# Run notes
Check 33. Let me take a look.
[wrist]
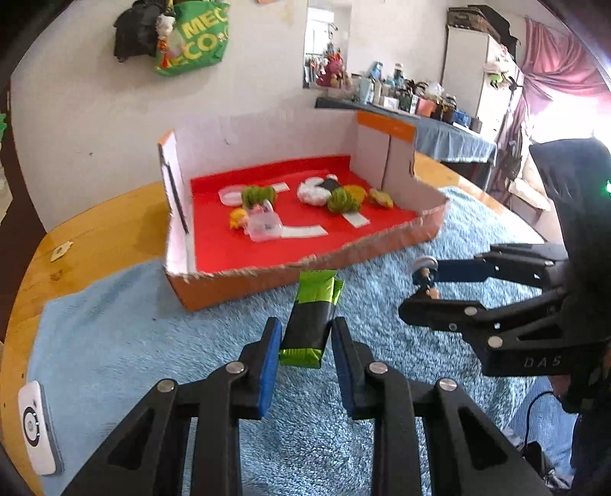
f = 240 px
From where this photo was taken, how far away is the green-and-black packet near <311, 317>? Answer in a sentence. The green-and-black packet near <311, 317> appears at a camera distance of 4.7 inches.
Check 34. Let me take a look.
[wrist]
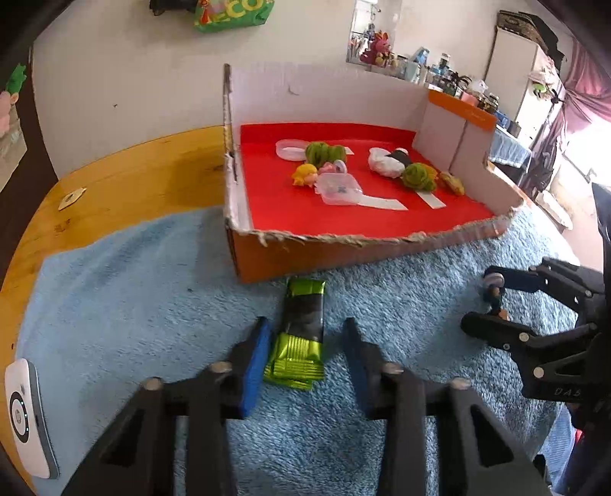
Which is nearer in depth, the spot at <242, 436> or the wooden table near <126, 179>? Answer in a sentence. For the spot at <242, 436> versus the wooden table near <126, 179>, closer to the camera is the spot at <242, 436>.
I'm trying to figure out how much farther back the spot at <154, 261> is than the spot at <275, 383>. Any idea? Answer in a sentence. Subtracting the depth of the spot at <275, 383> from that of the spot at <154, 261> gives 1.5 inches.
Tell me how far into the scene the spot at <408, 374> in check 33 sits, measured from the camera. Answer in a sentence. The depth of the spot at <408, 374> in check 33 is 5.7 inches.
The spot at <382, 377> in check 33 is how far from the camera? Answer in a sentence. The spot at <382, 377> in check 33 has a depth from the camera of 2.8 inches.
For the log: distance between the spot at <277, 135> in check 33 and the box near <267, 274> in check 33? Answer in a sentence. From the spot at <277, 135> in check 33 to the box near <267, 274> in check 33 it is 9.3 inches.
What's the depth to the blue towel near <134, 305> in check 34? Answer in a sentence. From the lens, the blue towel near <134, 305> in check 34 is about 4.7 inches away.
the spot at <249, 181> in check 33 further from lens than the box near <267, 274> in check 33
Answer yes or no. Yes
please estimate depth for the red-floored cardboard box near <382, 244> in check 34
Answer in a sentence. From where the picture was taken, the red-floored cardboard box near <382, 244> in check 34 is about 4.3 inches away.
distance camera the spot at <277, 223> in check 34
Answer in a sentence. Seen from the camera, the spot at <277, 223> in check 34 lies at a depth of 6.6 inches.
